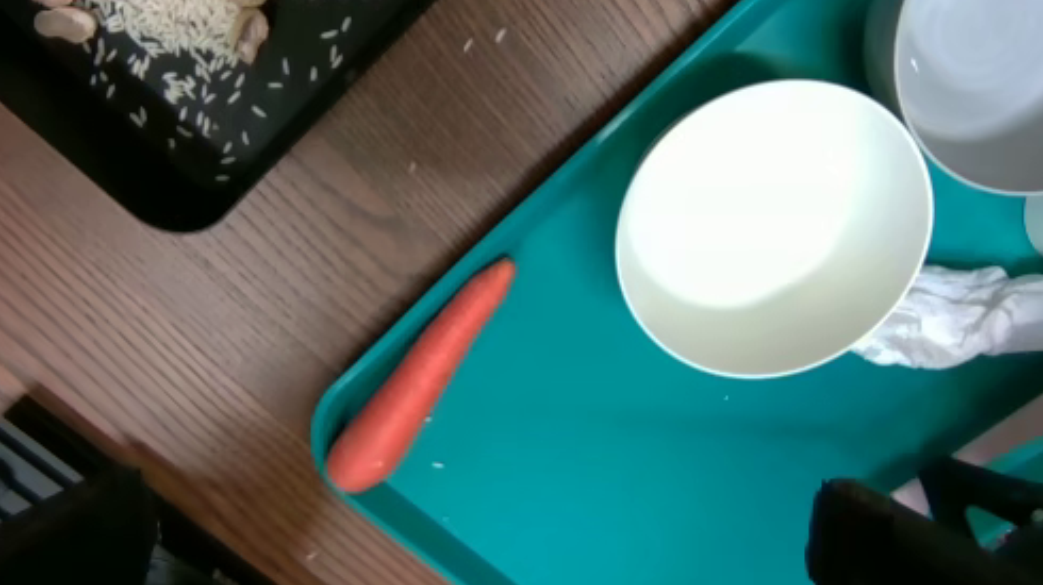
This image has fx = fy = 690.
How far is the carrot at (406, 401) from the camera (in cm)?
32.4
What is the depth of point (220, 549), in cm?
38.0
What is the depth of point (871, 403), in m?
0.342
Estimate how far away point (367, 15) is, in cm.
27.8
